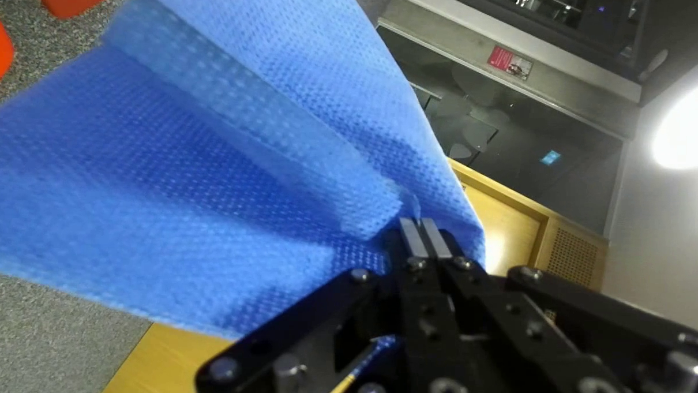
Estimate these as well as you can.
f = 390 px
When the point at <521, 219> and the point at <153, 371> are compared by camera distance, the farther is the point at <521, 219>.
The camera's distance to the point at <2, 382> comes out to 1.58 m.
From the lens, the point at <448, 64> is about 4.24 m away.
